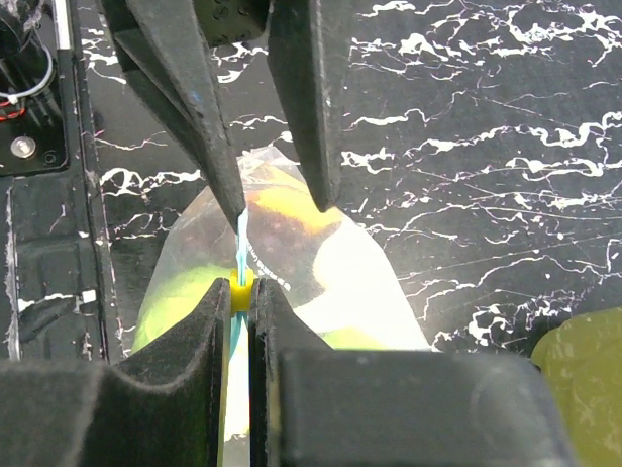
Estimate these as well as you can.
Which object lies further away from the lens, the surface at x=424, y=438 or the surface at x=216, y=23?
the surface at x=216, y=23
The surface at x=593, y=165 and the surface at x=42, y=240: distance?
57.4 centimetres
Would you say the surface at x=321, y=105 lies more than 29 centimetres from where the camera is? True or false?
false
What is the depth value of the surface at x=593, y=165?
52.0 centimetres
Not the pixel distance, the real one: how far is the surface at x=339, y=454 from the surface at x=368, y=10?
54.7 centimetres
